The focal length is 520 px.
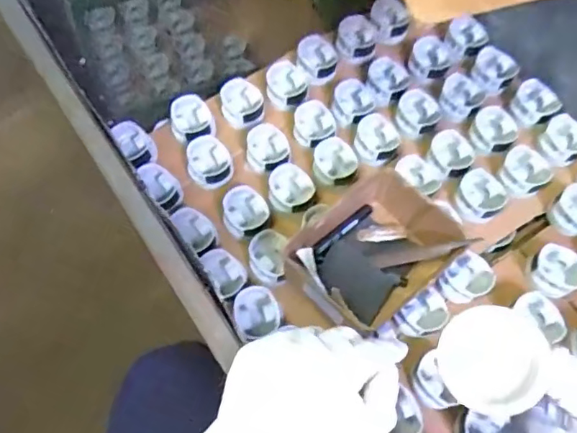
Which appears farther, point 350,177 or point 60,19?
point 350,177

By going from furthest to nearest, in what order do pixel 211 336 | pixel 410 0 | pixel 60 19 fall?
1. pixel 60 19
2. pixel 410 0
3. pixel 211 336

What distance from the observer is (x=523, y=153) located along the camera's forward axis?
0.867m

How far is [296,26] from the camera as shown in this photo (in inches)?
50.19

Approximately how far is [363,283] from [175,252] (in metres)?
0.371

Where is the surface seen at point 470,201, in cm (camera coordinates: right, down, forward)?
(29.3, -2.5, 84.0)

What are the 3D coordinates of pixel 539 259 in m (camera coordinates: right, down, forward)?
(0.389, 0.066, 0.809)

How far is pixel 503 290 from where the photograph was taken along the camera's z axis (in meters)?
0.834

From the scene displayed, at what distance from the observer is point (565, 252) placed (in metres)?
0.807

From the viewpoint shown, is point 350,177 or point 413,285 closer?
point 413,285

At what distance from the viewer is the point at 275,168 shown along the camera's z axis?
33.72 inches

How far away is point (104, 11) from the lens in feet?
4.449

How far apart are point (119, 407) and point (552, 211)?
2.374 ft

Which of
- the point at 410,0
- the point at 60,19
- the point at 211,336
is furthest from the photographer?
the point at 60,19

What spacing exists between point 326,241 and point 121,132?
404mm

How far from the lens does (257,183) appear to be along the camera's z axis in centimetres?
89.2

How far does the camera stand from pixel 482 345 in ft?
1.252

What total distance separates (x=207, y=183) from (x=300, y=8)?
621 mm

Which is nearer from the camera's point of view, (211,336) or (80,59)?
(211,336)

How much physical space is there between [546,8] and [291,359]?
2.665 feet

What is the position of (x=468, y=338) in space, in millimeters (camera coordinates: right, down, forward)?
(133, 90, 387)

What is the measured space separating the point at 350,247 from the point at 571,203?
388mm

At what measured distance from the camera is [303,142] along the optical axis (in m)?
0.906
